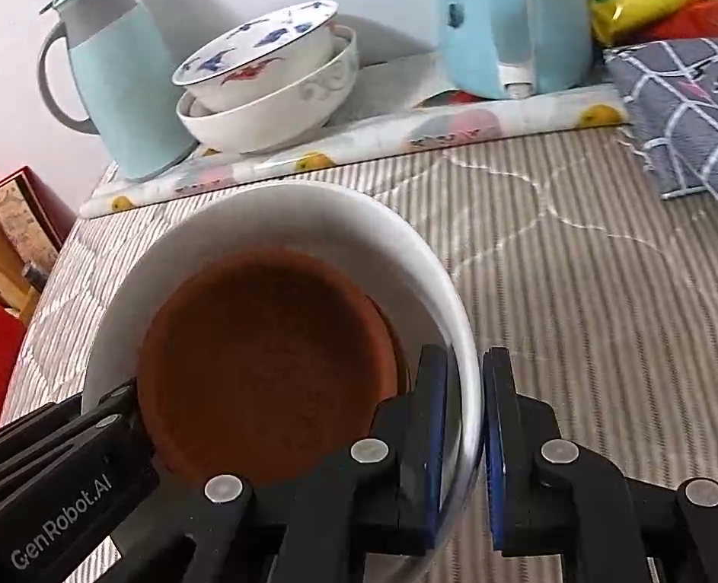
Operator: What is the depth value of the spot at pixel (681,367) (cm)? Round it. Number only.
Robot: 22
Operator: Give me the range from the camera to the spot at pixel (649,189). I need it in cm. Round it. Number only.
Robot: 29
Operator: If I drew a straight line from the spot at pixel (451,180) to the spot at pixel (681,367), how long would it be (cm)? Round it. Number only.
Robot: 22
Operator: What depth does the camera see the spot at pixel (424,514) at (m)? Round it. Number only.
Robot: 0.07
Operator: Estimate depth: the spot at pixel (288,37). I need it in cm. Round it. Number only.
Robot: 48
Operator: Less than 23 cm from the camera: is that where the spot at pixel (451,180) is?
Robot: No.
